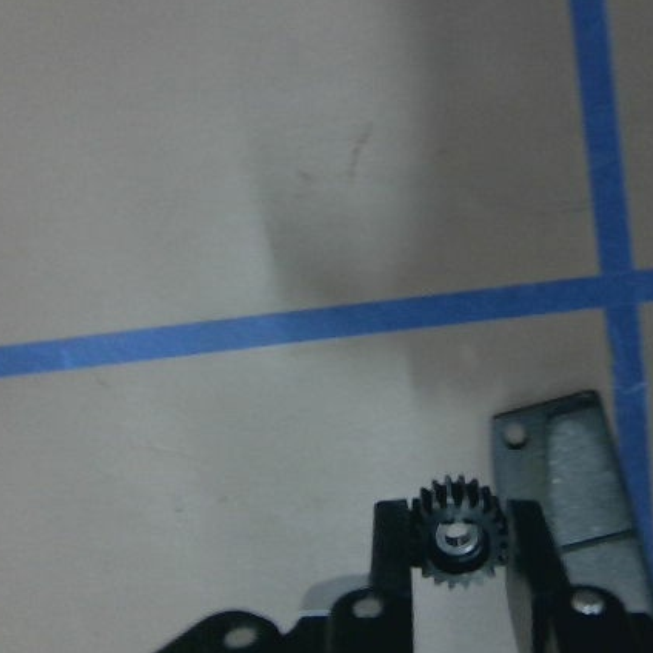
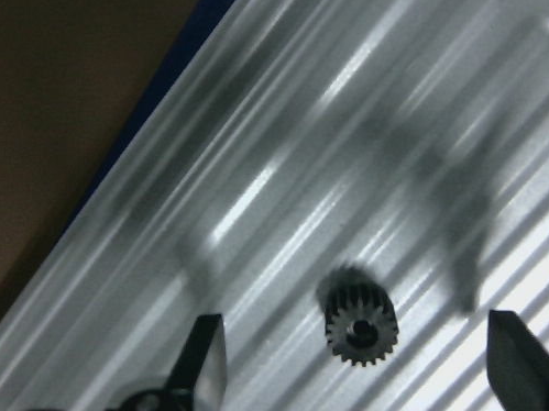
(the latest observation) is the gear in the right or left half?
right
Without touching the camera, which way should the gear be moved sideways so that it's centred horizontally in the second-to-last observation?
left
